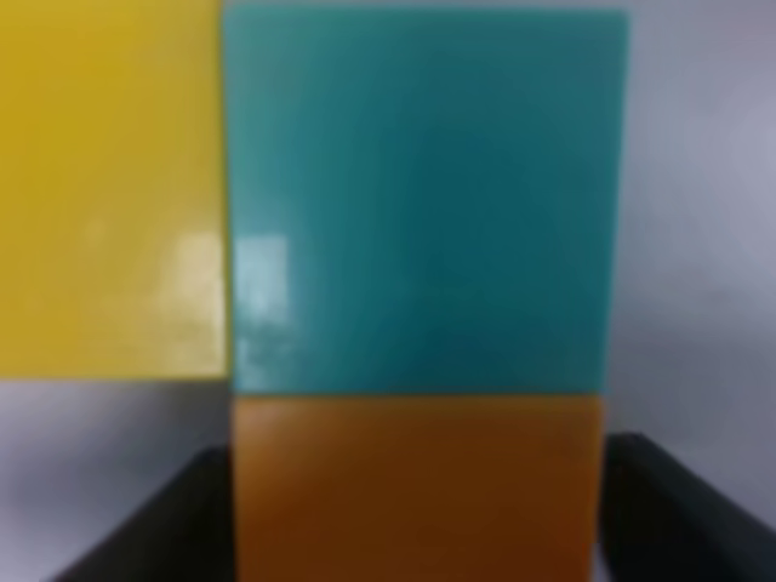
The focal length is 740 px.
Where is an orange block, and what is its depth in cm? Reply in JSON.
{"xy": [418, 485], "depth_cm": 9.4}
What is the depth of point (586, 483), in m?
0.094
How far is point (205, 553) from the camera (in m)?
0.098
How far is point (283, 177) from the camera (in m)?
0.085
